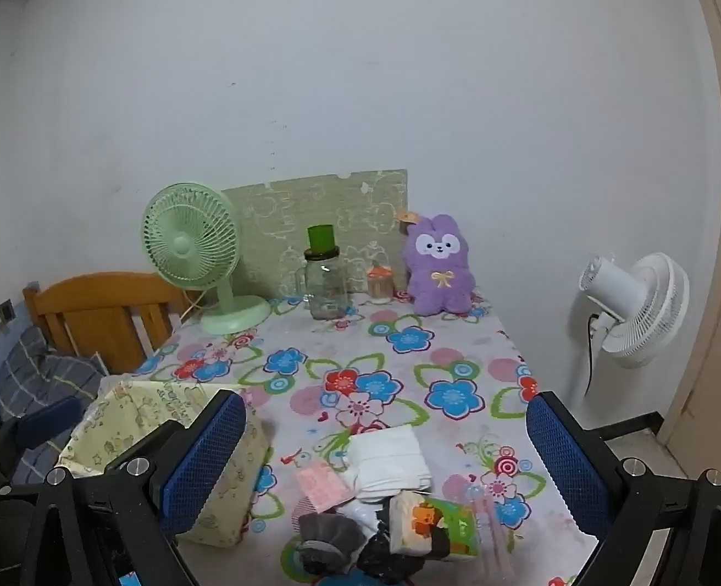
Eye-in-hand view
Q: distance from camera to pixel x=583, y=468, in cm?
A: 6.4 centimeters.
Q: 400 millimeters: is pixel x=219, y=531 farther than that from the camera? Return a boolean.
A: False
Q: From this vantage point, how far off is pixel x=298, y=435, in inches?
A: 15.7 inches.
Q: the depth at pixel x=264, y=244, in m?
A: 0.803 meters.
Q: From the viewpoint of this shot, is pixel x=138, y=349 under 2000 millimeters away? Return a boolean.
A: True
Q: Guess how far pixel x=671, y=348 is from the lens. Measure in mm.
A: 823 millimeters.
